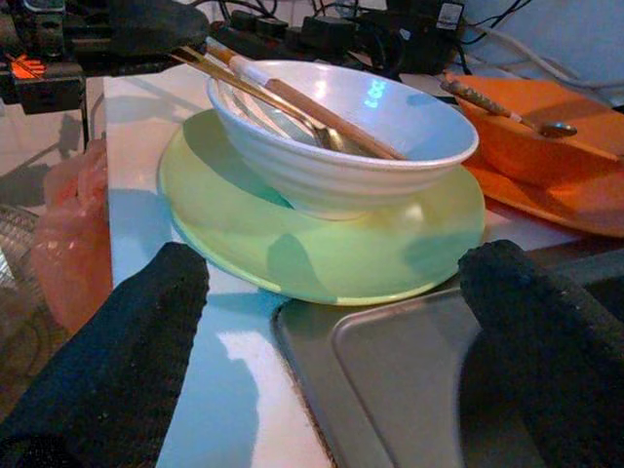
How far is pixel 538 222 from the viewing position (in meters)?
0.295

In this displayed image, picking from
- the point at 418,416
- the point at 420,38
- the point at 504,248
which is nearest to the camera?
the point at 504,248

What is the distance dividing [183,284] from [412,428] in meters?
0.120

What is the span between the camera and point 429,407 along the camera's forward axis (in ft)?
0.535

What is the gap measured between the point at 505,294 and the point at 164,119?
1.088ft

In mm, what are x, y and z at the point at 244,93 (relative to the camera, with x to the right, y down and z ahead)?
(-40, -83, 234)

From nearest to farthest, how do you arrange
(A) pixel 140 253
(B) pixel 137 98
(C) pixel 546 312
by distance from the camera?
(C) pixel 546 312, (A) pixel 140 253, (B) pixel 137 98

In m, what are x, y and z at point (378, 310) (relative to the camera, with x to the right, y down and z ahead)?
(0.034, 0.041, 0.196)

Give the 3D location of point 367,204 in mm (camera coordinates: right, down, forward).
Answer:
(30, -14, 205)

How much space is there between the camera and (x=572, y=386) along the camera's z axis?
67 mm

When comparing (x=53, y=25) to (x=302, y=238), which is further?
(x=302, y=238)

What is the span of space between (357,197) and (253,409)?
0.108 metres

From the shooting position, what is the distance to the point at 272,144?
0.576ft

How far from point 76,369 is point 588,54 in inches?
24.09

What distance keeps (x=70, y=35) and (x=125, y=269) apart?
0.373 feet

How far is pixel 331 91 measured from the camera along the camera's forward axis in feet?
0.889

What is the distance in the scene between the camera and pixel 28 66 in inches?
6.66

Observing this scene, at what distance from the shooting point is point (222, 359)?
0.554ft

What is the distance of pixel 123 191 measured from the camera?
24.6 cm

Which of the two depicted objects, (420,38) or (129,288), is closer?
(129,288)

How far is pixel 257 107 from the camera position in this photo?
240 millimetres

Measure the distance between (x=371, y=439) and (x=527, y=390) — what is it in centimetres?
8.7

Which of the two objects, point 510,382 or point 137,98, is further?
point 137,98
